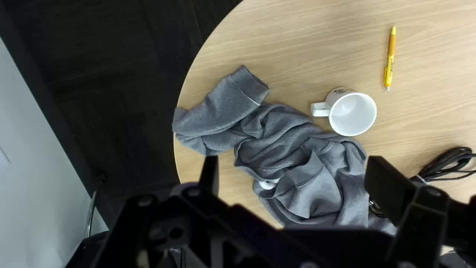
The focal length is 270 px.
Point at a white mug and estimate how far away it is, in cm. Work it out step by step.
Location: (349, 112)
Edges: (326, 96), (370, 126)
Size in pixels = sqrt((370 - 326)**2 + (126 - 96)**2) = 53 px
Real size ~ 11.3 cm
Distance from the camera = focal length * real size / size in pixels = 270 * 11.3 / 53 = 57.6 cm
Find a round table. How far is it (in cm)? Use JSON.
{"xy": [305, 44], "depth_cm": 59.3}
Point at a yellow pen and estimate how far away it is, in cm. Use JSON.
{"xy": [390, 56], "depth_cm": 59.0}
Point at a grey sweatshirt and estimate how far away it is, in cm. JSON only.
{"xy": [314, 176], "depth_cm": 61.9}
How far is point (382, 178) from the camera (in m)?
0.140
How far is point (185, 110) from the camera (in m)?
0.643
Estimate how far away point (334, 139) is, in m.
0.625
